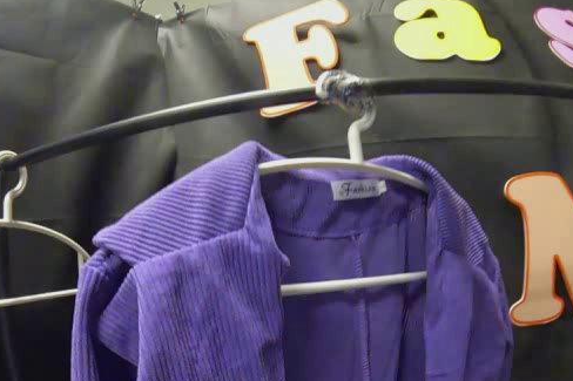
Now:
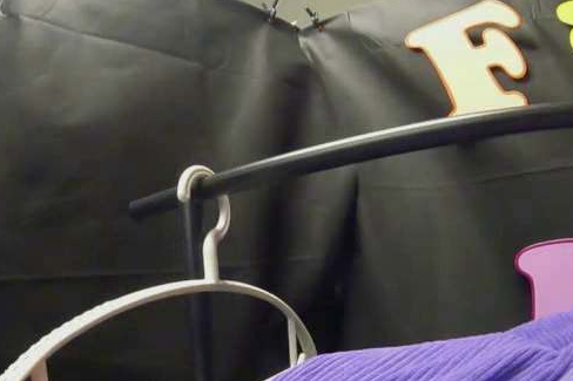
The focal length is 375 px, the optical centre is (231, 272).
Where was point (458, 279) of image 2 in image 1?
hidden
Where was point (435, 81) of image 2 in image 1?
[258, 70]
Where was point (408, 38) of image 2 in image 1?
[246, 32]
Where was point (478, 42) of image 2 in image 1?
[302, 37]
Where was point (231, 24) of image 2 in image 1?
[94, 21]
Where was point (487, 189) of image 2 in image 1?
hidden
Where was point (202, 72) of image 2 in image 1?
[54, 67]
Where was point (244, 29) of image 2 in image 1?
[105, 26]
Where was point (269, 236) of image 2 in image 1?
[89, 197]
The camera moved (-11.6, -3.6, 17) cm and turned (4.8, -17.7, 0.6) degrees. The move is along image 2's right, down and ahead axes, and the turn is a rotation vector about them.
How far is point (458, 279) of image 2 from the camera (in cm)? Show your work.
Match in image 1: hidden, so can't triangulate
Depth ~ 53.7 cm
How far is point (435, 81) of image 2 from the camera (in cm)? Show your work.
Match in image 1: (258, 70)
Lens distortion: too large to triangulate
Depth ~ 58.8 cm
